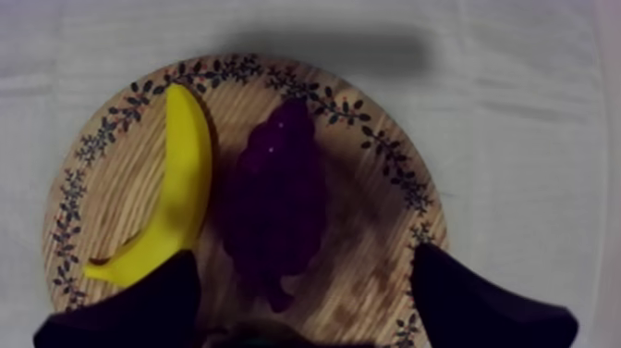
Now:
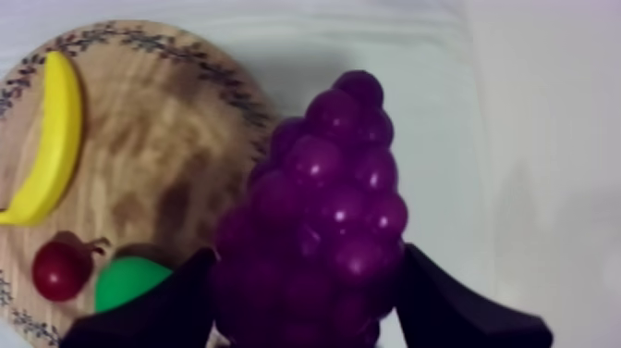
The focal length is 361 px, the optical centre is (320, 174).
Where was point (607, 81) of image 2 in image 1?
out of view
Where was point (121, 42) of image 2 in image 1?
[266, 85]
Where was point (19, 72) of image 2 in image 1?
[126, 100]
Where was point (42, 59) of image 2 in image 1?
[158, 88]
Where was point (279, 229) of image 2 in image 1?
moved
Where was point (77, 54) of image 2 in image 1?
[205, 89]
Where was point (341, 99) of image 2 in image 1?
moved
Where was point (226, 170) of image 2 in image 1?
[375, 253]
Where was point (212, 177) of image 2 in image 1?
[358, 258]
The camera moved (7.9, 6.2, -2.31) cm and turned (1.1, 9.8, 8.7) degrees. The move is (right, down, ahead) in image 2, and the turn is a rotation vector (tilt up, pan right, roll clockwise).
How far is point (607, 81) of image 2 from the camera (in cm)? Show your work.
Match in image 1: out of view, so can't triangulate
Depth by eye: about 24.6 cm
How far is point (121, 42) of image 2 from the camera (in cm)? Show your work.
Match in image 1: (266, 85)
Lens distortion: too large to triangulate
Depth by eye: about 24.8 cm
